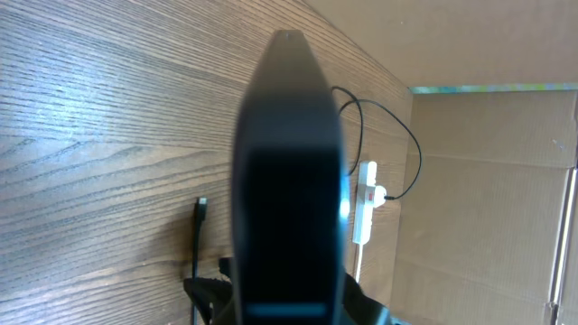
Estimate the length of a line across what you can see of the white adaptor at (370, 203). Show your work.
Physical span ≈ 20.4 cm
Opposite edges: (367, 242), (374, 161)
Span in pixels = sqrt((374 - 367)^2 + (242 - 161)^2) = 81 px
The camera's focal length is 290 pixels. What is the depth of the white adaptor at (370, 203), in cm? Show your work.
Depth = focal length * physical span / span in pixels = 290 * 20.4 / 81 = 73.0 cm
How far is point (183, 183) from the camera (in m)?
0.336
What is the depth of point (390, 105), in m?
0.858
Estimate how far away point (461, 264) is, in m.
0.933
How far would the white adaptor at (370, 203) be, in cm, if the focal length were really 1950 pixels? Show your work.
Depth = focal length * physical span / span in pixels = 1950 * 20.4 / 81 = 491.1 cm
